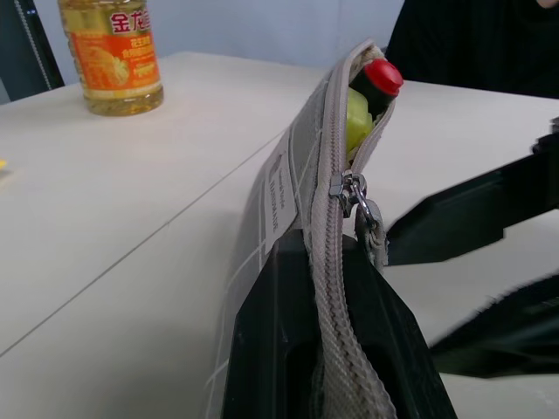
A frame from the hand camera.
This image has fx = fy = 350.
### Find the depth of the red marker at <381, 80>. (in metres) Digits only.
0.129

### Given the grid pouch at <293, 161> and point <531, 373>, return the one farther from the camera.
grid pouch at <293, 161>

### i need the depth for point <396, 306>
(in metres) Digits only.
0.063

### How far from the camera would you say point <279, 171> is in metres? Digits only.
0.135

### depth from camera for point <140, 58>
(in metres) Digits only.
0.440

